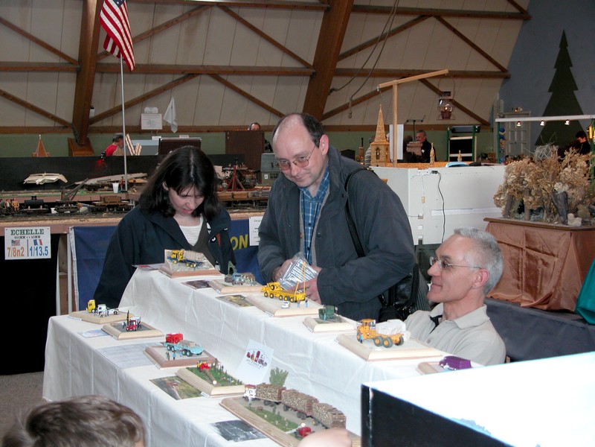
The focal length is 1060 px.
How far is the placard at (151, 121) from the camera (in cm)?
1640.0
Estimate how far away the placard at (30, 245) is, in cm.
702.0
